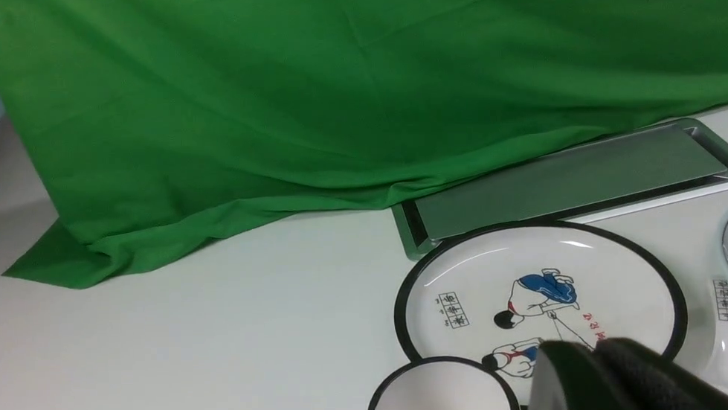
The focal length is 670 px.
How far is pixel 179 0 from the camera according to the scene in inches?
22.16

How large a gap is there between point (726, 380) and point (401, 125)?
0.35 meters

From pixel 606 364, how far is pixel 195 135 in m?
0.56

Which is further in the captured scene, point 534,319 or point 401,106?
point 401,106

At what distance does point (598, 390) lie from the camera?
99mm

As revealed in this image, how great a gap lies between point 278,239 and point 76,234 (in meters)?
0.20

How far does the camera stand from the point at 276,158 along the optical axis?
2.127 feet

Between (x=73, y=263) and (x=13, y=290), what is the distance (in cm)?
6.4

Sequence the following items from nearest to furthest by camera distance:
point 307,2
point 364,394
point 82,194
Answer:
point 364,394 → point 307,2 → point 82,194

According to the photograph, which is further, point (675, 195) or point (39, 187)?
point (39, 187)

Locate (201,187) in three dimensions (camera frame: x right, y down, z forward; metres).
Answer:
(-0.160, -0.018, 0.654)

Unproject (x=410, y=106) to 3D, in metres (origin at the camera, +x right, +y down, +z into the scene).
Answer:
(0.043, -0.093, 0.642)

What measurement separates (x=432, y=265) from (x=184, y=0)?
30.2 cm

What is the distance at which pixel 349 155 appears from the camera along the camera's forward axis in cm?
65.7

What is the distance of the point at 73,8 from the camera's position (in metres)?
0.55

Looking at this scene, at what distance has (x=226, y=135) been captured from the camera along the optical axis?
2.064ft

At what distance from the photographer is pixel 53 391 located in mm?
526

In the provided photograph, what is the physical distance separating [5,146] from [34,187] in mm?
181

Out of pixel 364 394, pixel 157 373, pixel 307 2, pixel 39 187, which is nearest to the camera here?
pixel 364 394

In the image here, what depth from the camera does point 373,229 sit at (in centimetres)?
62.8

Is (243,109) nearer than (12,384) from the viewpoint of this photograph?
No

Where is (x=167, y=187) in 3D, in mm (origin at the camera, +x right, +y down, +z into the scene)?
(-192, -17, 650)

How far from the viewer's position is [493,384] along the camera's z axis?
361mm
